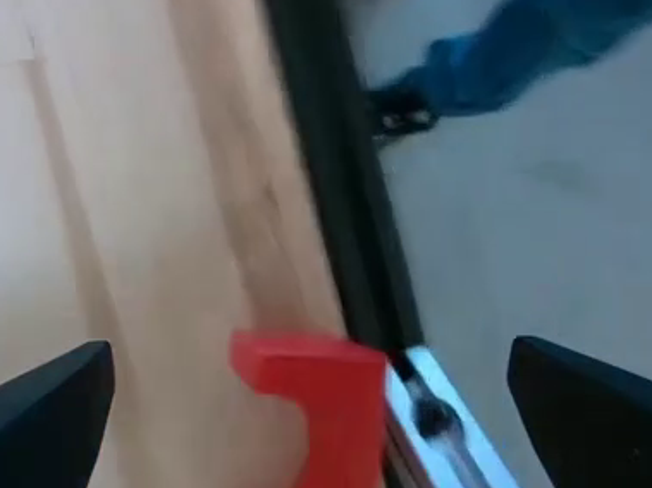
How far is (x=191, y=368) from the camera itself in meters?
0.141

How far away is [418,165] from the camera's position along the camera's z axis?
162 mm

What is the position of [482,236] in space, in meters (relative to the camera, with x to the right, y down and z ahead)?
(0.045, -0.002, 0.171)

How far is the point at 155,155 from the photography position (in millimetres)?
138

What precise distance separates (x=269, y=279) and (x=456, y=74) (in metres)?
0.080

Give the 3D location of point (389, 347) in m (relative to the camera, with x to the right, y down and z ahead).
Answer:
(0.017, 0.029, 0.157)

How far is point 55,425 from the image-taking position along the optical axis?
3.05 inches

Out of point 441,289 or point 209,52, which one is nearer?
point 209,52

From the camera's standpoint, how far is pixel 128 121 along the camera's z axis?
0.135m

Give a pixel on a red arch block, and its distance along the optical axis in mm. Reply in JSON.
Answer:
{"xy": [344, 444], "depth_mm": 142}

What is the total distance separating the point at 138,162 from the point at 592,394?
10.8 centimetres

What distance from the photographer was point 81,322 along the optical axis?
0.131 metres

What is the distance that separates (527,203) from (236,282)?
92 mm

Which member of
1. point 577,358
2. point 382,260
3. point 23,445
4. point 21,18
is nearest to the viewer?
point 23,445

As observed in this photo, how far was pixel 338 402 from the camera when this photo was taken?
0.140 meters

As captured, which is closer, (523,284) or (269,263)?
(269,263)

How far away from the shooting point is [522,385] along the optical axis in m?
0.107

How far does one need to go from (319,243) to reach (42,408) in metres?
0.091
